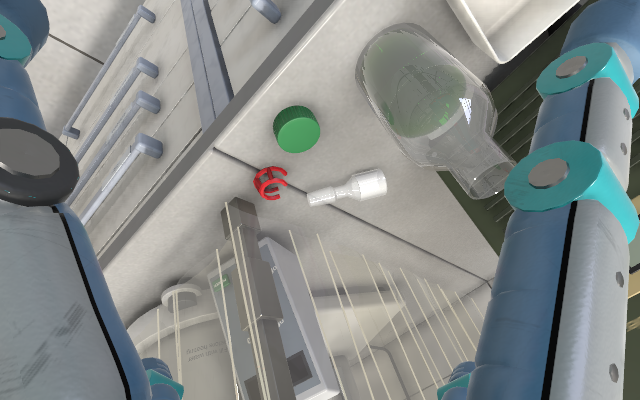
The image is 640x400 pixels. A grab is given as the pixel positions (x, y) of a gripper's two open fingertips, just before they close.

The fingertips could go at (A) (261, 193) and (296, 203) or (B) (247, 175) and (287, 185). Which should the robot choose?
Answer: B

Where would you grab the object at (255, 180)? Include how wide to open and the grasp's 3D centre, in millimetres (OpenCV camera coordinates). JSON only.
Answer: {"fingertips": [[244, 174], [289, 186]], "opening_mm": 61, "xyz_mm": [-62, -23, 449]}

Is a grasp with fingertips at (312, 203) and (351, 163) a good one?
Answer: No

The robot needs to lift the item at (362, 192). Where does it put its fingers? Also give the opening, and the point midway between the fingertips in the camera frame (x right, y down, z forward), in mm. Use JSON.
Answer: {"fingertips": [[333, 190], [394, 165]], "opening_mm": 87, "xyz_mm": [58, -29, 494]}

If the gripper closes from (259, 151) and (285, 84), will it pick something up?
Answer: No

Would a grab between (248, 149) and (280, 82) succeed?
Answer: No

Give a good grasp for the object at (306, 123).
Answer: [[265, 138], [324, 113]]

